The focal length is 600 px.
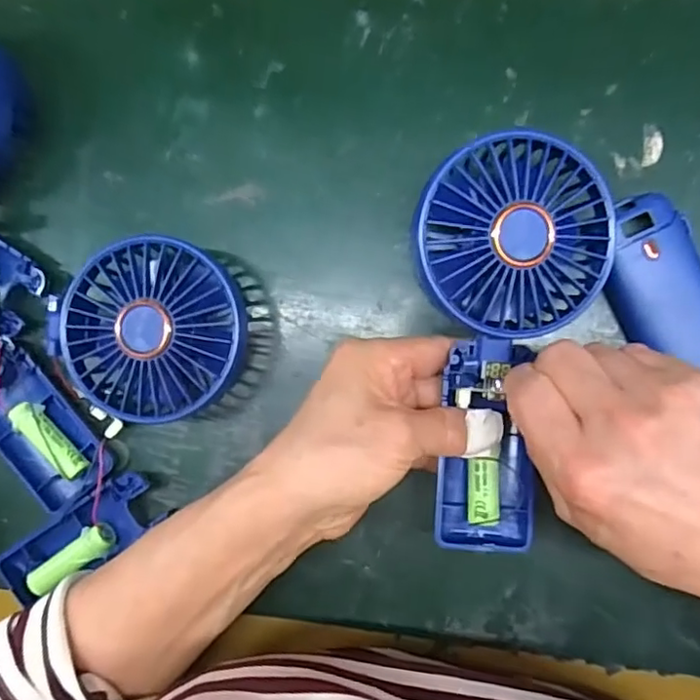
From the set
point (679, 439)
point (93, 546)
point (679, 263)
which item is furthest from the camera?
point (93, 546)

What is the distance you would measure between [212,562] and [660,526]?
0.561ft

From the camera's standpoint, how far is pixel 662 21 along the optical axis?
29.6 centimetres

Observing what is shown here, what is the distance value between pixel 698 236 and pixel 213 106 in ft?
0.835

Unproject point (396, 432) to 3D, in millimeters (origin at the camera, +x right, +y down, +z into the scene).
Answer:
(18, 33, 239)

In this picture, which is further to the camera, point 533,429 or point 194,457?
point 194,457

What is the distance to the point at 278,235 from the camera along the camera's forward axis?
31.7 centimetres

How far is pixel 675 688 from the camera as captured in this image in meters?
0.290

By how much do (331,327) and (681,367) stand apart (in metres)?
0.160

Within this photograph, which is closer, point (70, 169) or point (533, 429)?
point (533, 429)

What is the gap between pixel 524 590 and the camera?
30.1 centimetres

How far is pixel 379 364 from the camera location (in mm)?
258

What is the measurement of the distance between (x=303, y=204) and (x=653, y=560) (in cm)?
22.5

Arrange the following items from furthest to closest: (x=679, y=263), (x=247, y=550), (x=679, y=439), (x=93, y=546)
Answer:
(x=93, y=546), (x=679, y=263), (x=247, y=550), (x=679, y=439)

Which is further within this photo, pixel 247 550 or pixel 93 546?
pixel 93 546

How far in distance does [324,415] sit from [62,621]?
146 mm

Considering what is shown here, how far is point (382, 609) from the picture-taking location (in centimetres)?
31.0

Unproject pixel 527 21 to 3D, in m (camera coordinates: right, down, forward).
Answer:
(0.089, -0.164, 0.301)

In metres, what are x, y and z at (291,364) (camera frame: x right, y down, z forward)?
(-0.030, 0.007, 0.315)

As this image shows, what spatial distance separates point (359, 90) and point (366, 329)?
0.123 metres

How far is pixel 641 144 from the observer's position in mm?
296

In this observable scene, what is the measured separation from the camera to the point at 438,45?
1.000 feet

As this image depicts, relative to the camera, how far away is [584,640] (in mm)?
299
